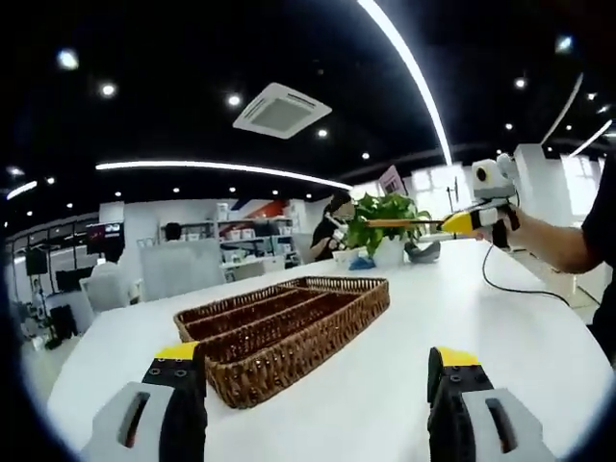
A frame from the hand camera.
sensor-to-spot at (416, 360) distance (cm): 15.9
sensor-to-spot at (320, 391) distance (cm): 13.6
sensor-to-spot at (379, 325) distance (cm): 23.5
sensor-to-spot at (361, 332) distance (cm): 22.4
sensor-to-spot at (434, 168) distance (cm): 378.6
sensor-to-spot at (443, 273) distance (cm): 41.4
